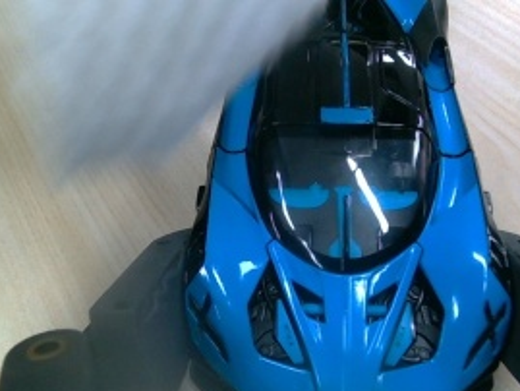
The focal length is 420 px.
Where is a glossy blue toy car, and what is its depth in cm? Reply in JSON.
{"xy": [348, 310], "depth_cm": 7.4}
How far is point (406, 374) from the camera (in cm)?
7.4
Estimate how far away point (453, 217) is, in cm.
8.1
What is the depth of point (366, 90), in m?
0.088
